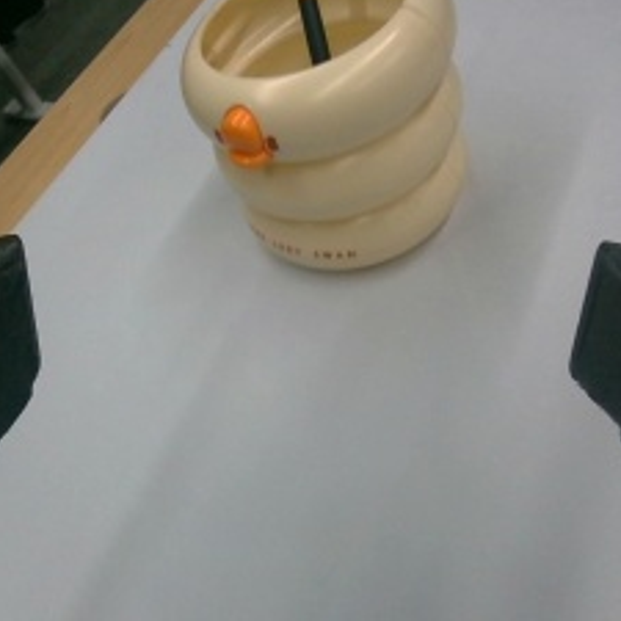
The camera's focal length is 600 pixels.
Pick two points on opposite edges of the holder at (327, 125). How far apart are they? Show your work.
Actual span ≈ 9.8 cm
Opposite edges: (197, 122), (458, 106)
Apparent span = √((458 - 197)² + (122 - 106)²) = 261 px
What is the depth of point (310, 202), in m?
0.23
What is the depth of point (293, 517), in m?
0.21
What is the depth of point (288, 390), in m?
0.24
